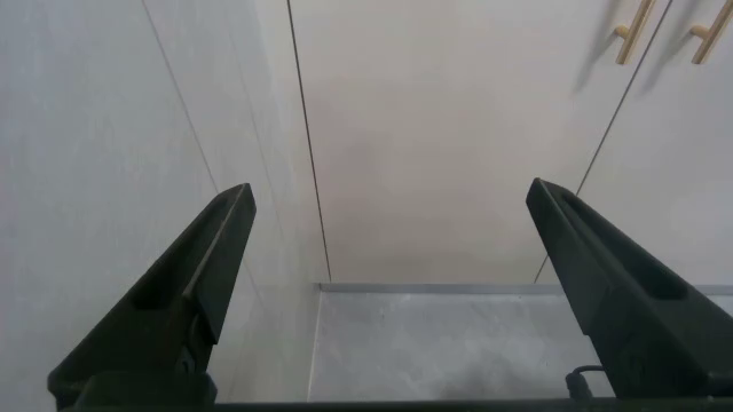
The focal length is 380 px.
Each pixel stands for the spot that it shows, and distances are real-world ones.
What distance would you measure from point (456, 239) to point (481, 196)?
0.122m

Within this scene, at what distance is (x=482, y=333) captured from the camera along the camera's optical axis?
2.536 ft

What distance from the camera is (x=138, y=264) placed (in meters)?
0.260

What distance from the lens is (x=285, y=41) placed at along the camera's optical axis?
499mm

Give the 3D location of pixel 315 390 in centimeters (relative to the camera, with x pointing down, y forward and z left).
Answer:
(34.3, 70.9, 9.6)

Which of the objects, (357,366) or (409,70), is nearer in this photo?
(409,70)

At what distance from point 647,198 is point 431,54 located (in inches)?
20.10

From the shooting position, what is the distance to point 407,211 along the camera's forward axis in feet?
2.321

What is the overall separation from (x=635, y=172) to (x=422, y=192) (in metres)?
0.371

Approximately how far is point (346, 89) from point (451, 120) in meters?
0.167

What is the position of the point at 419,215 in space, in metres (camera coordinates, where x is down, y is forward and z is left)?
(0.009, 0.715, -0.103)

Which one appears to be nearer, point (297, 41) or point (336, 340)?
point (297, 41)

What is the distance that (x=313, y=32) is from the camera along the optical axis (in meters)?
0.490

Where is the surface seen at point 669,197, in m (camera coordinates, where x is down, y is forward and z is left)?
(-0.025, 0.687, -0.563)

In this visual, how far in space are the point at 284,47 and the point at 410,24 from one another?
170 millimetres

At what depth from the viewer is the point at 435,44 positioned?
1.629 feet

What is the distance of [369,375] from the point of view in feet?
2.375

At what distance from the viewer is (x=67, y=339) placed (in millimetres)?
202

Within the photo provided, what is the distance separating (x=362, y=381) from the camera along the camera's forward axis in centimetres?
71.8

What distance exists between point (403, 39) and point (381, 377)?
595mm

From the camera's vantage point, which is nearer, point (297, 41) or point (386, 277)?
point (297, 41)
